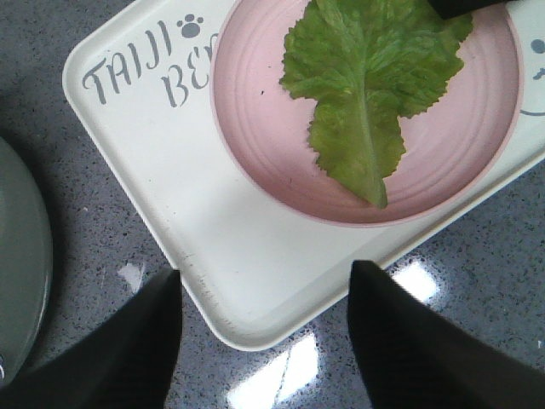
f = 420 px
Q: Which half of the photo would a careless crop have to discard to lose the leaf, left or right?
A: Right
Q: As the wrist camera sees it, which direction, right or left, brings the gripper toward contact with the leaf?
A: Right
